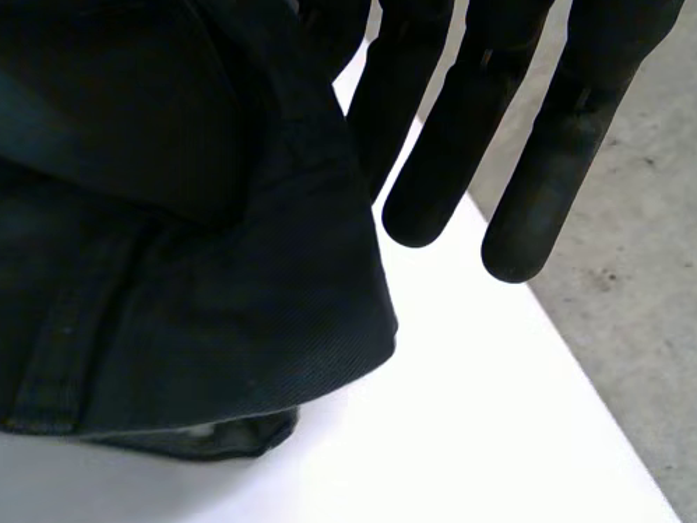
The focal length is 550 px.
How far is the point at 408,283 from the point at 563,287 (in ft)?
0.701

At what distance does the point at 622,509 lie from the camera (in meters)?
0.497

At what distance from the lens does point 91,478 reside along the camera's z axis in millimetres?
271

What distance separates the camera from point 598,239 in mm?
566

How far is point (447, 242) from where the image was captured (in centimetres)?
54.1

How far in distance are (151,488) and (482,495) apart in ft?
0.813

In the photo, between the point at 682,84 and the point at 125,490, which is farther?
the point at 682,84

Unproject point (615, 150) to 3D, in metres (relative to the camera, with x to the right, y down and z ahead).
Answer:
(0.267, -0.111, 0.550)

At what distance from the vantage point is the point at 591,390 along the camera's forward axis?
1.852 feet

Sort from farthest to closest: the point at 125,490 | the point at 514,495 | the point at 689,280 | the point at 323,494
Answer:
the point at 689,280 > the point at 514,495 > the point at 323,494 > the point at 125,490

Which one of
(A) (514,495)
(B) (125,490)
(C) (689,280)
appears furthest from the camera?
(C) (689,280)

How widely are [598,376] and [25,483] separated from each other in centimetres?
52.4

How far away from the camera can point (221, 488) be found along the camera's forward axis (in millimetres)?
306

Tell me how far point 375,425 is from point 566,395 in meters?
0.244

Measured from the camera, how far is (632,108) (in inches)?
21.24

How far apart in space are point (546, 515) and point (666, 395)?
0.198m

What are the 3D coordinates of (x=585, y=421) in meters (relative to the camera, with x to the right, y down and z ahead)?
(0.230, 0.155, 0.533)

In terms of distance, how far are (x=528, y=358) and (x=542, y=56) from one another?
0.316 meters

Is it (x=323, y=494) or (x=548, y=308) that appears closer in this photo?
(x=323, y=494)

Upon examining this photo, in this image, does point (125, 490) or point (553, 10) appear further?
point (553, 10)

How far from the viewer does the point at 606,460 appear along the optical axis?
0.521 m

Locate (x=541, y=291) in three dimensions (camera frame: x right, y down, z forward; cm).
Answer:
(21.0, 3.3, 60.2)

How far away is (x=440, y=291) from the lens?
494 mm
